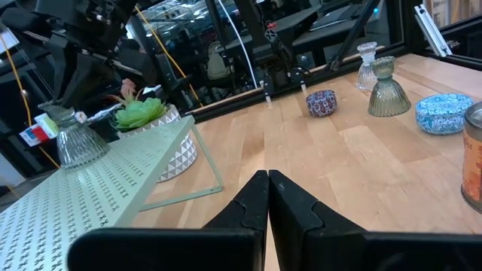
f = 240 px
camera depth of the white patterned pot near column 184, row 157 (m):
0.53
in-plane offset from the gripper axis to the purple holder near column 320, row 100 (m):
right by 0.15 and down by 0.04
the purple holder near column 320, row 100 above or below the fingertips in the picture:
above
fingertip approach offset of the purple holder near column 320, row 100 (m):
0.41
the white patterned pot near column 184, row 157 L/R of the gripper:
left
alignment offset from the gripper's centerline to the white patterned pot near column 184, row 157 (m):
left by 0.14 and down by 0.17
